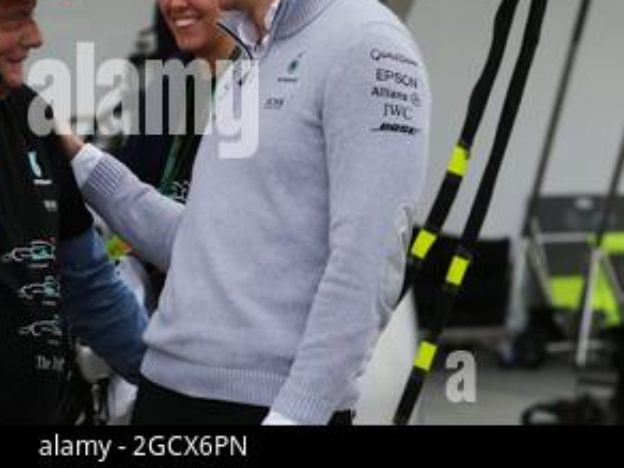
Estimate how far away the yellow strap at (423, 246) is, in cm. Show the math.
Edges: (429, 231), (416, 258)
True size ~ 5.2 cm
Size in the image = sqrt((429 - 416)**2 + (258 - 231)**2) = 30 px
Focal length ~ 3140 px
Distance = focal length * true size / size in the image = 3140 * 5.2 / 30 = 544.3 cm
